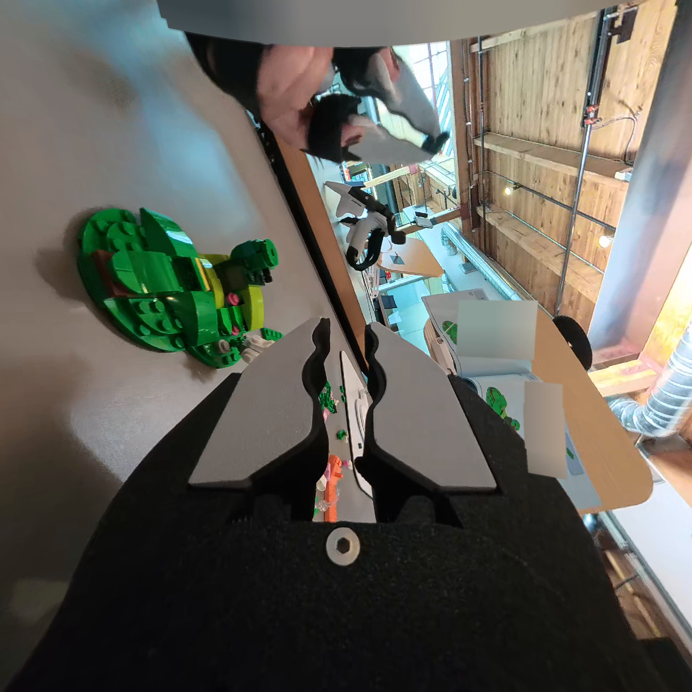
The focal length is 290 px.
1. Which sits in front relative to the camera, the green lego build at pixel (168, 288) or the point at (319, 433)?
point at (319, 433)
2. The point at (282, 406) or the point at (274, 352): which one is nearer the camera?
point at (282, 406)
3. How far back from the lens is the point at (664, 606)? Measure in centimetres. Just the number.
251.6
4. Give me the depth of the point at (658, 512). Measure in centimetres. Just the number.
285.8
